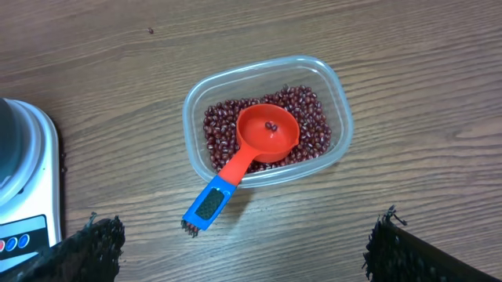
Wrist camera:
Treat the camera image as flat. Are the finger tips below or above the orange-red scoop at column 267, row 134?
below
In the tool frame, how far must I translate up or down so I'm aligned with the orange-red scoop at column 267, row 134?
down 4 centimetres
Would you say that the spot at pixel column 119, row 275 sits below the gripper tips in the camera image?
yes
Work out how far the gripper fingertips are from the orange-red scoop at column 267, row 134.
20 centimetres
